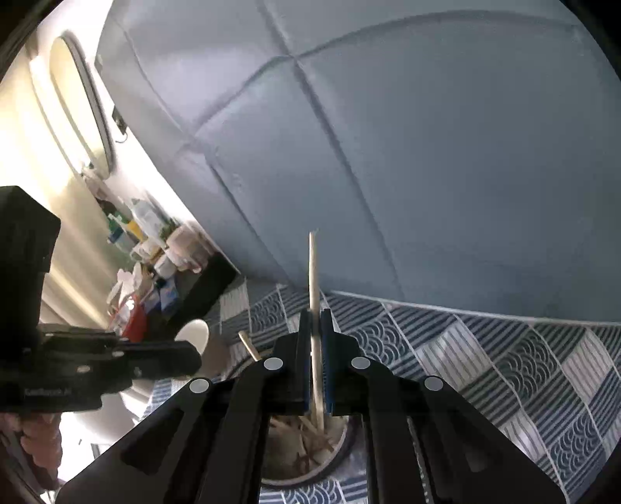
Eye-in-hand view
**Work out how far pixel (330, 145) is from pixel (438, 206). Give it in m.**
Around 0.102 m, point to point.

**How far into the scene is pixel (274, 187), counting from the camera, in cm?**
The depth is 25.7 cm.

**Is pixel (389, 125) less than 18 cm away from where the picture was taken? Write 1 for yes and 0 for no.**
1

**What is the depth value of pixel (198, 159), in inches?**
Around 11.3 in.

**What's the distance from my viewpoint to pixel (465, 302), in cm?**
Depth: 24.4 cm.

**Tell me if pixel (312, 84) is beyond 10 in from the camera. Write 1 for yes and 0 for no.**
0

